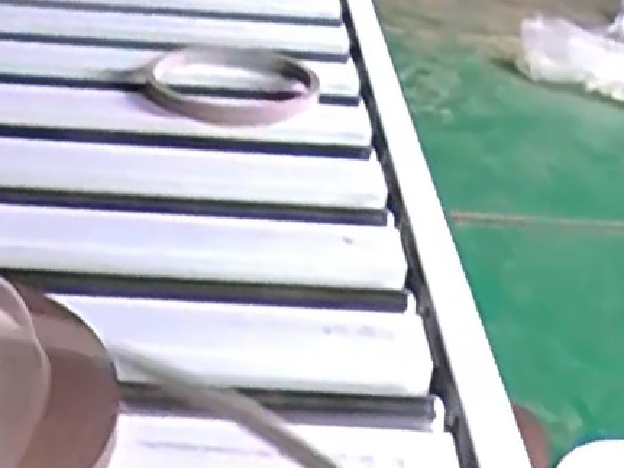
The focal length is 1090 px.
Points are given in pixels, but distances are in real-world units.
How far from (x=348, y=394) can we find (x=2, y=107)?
606 mm

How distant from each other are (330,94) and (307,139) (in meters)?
0.101

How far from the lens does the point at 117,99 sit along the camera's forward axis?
1333 mm

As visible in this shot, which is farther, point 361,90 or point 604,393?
point 604,393

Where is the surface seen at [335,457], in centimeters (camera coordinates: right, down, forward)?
(1.7, 16.4, 80.5)

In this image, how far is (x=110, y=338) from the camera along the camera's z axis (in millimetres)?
843

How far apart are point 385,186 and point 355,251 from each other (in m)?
0.192

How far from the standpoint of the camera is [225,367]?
87.2cm

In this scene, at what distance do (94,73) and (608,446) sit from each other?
137.5 centimetres

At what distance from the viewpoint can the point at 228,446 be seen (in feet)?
2.594

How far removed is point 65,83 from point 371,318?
574 mm

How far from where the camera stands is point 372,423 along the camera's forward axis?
2.771 feet

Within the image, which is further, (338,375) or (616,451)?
(616,451)

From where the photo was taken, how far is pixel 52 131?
1.218m

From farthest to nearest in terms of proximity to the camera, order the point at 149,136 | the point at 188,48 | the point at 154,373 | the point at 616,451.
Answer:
the point at 616,451 → the point at 188,48 → the point at 149,136 → the point at 154,373

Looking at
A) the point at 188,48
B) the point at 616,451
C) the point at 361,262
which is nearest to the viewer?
the point at 361,262

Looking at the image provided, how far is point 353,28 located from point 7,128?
2.054 feet

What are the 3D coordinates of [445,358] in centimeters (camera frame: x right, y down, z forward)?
(11.6, 10.9, 96.2)

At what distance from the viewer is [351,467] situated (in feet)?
2.646

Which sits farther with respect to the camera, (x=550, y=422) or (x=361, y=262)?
(x=550, y=422)

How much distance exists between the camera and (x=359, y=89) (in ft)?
4.846

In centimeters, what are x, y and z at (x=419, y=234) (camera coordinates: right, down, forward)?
(11.1, 0.0, 114.1)

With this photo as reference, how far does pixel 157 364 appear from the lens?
2.765 ft
